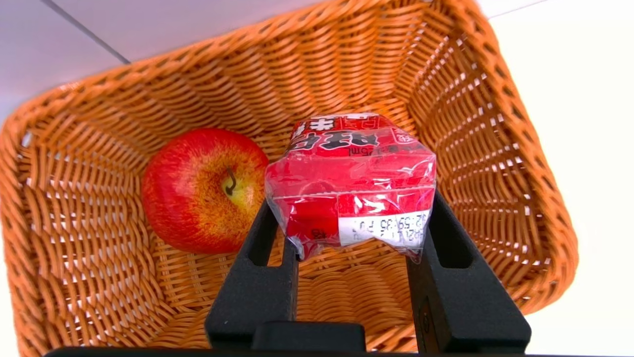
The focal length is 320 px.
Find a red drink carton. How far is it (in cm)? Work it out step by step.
Position in the image: (346, 173)
Opposite edges: (265, 187), (436, 185)
Apparent size = sqrt((436 - 265)**2 + (187 - 185)**2) = 171 px
Physical size ~ 4.3 cm
Distance from the camera = focal length * physical size / apparent size = 320 * 4.3 / 171 = 8.0 cm
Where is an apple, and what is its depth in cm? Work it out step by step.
Position in the image: (206, 191)
Opposite edges: (193, 252), (210, 128)
Apparent size = sqrt((210 - 193)**2 + (252 - 128)**2) = 125 px
Physical size ~ 7.3 cm
Distance from the camera = focal length * physical size / apparent size = 320 * 7.3 / 125 = 18.7 cm
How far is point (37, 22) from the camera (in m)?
0.153
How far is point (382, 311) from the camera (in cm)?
18.1
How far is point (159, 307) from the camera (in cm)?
23.8
